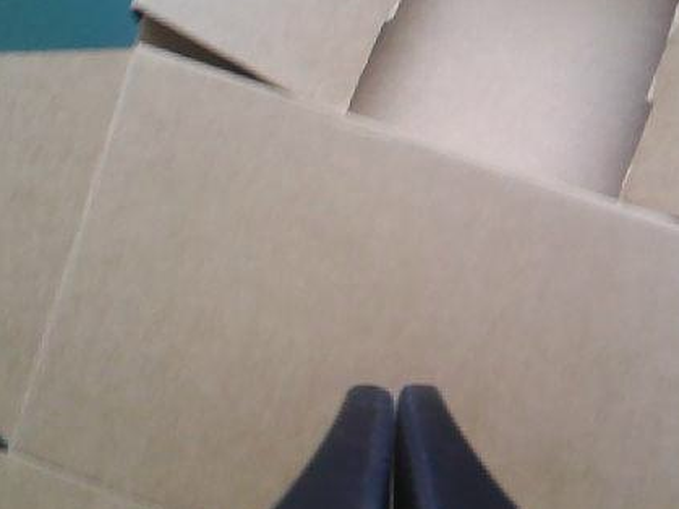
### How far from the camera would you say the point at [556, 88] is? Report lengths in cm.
40.0

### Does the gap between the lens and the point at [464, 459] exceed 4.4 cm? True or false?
True

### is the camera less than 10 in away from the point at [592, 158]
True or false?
False

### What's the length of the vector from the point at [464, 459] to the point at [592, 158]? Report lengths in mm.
320

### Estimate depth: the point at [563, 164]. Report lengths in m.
0.388

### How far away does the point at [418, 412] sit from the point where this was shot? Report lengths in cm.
10.8

